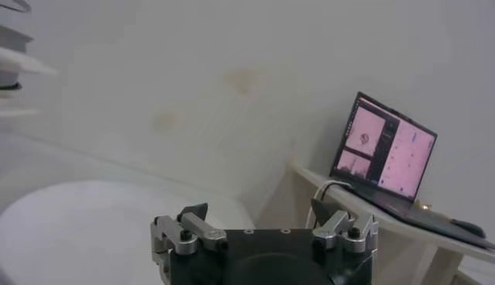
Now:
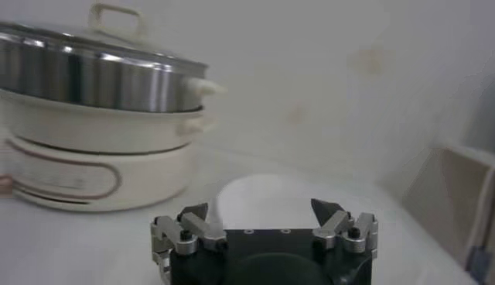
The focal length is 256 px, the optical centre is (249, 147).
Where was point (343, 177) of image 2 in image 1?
[206, 193]
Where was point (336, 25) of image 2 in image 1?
[212, 42]
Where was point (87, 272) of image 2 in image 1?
out of view
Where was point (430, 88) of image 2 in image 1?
[287, 118]
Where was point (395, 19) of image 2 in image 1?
[264, 51]
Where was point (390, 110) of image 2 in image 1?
[254, 132]
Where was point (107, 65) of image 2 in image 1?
out of view
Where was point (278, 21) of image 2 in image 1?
[153, 21]
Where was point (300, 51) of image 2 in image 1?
[174, 58]
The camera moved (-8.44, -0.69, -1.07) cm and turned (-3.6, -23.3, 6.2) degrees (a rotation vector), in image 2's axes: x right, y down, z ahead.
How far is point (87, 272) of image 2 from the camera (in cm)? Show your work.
Same point in image 1: out of view, so can't triangulate
Estimated depth: about 25.8 cm
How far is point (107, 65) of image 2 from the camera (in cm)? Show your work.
Same point in image 1: out of view, so can't triangulate
Estimated depth: about 28.8 cm
